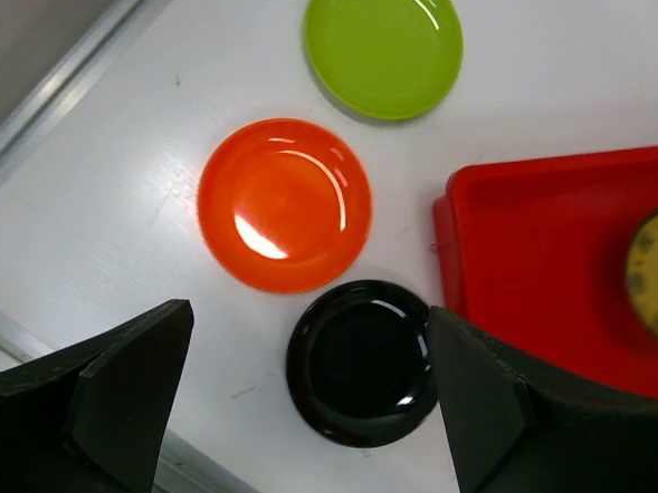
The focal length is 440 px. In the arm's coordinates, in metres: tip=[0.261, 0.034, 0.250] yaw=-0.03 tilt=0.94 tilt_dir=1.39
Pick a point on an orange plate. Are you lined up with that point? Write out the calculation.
Orange plate: at (285, 193)
Spot straight below the gripper: (262, 293)
Error right in the image: about 0.018 m
Error up in the image: about 0.088 m
Image right, in the arm's axes = (cos(yaw), sin(yaw)) = (cos(-0.03), sin(-0.03)) = (1.000, -0.030)
Image up, in the arm's axes = (-sin(yaw), cos(yaw)) = (0.030, 1.000)
Move = error right * image right + error up * image up = 0.018 * (1.000, -0.030) + 0.088 * (0.030, 1.000) = (0.021, 0.087) m
New position = tip + move = (0.261, 0.034) + (0.021, 0.087) = (0.282, 0.121) m
Length of the move = sqrt(0.021^2 + 0.087^2) = 0.089 m
Lined up (within 0.02 m)? 0.089 >= 0.02, so no
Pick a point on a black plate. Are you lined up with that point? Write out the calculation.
Black plate: at (360, 379)
Spot straight below the gripper: (262, 293)
Error right in the image: about 0.088 m
Error up in the image: about -0.077 m
Image right, in the arm's axes = (cos(yaw), sin(yaw)) = (cos(-0.03), sin(-0.03)) = (1.000, -0.030)
Image up, in the arm's axes = (-sin(yaw), cos(yaw)) = (0.030, 1.000)
Move = error right * image right + error up * image up = 0.088 * (1.000, -0.030) + (-0.077) * (0.030, 1.000) = (0.086, -0.080) m
New position = tip + move = (0.261, 0.034) + (0.086, -0.080) = (0.347, -0.046) m
Length of the move = sqrt(0.086^2 + (-0.080)^2) = 0.117 m
Lined up (within 0.02 m)? 0.117 >= 0.02, so no
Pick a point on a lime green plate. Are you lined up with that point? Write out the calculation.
Lime green plate: at (384, 50)
Spot straight below the gripper: (262, 293)
Error right in the image: about 0.108 m
Error up in the image: about 0.225 m
Image right, in the arm's axes = (cos(yaw), sin(yaw)) = (cos(-0.03), sin(-0.03)) = (1.000, -0.030)
Image up, in the arm's axes = (-sin(yaw), cos(yaw)) = (0.030, 1.000)
Move = error right * image right + error up * image up = 0.108 * (1.000, -0.030) + 0.225 * (0.030, 1.000) = (0.115, 0.222) m
New position = tip + move = (0.261, 0.034) + (0.115, 0.222) = (0.376, 0.256) m
Length of the move = sqrt(0.115^2 + 0.222^2) = 0.250 m
Lined up (within 0.02 m)? 0.250 >= 0.02, so no
